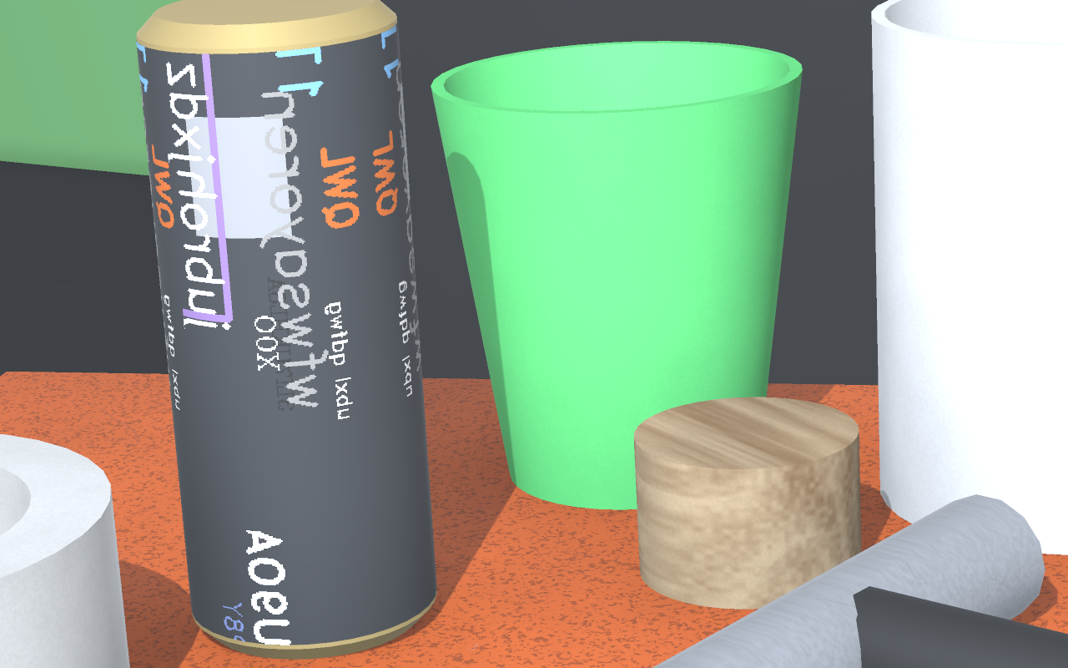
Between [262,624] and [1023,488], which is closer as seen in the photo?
[262,624]

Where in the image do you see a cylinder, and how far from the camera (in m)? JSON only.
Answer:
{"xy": [745, 498], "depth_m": 0.560}

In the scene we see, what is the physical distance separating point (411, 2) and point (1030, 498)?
1.605 ft

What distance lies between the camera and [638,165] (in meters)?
0.595

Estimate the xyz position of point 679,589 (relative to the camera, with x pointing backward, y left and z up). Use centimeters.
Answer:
(-57.3, -3.2, -5.5)

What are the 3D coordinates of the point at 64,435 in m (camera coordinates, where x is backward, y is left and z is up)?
(-0.708, 0.126, -0.027)

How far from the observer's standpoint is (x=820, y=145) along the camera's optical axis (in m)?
1.000

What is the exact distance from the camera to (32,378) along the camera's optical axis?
76.1cm

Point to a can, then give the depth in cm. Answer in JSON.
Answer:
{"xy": [290, 320], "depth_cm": 52.9}

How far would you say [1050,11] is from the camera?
63.9 cm

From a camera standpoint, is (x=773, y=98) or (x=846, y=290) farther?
(x=846, y=290)

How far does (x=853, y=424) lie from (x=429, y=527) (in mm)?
97

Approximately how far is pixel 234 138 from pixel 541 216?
0.105m

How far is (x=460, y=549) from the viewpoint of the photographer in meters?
0.611

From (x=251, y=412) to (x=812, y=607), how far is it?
4.77 inches

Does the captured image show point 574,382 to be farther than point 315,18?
Yes

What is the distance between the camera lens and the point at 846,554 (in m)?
0.574

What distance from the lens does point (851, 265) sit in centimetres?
101.1

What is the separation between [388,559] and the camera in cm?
55.1
